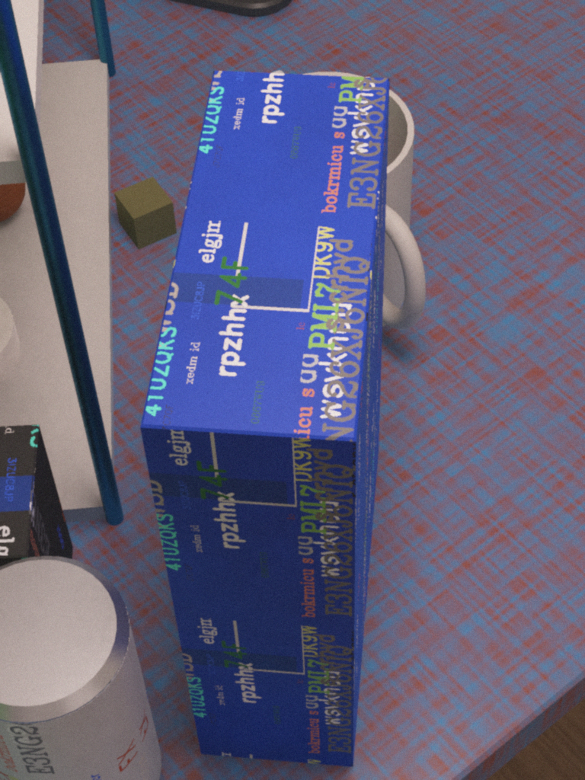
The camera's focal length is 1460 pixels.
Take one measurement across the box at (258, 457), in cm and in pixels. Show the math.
True size ≈ 27.9 cm
Opposite edges: (245, 757), (275, 73)
Size in the image = √((275 − 245)² + (757 − 73)²) = 685 px
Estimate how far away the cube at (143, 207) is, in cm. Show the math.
True size ≈ 3.3 cm
Opposite edges: (134, 184), (158, 240)
Size in the image = √((158 − 134)² + (240 − 184)²) = 61 px
Distance from the camera = focal length × true size / size in the image = 1460 × 3.3 / 61 = 79.0 cm
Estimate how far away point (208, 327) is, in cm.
45.4
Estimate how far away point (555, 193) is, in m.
0.812
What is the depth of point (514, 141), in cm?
83.9
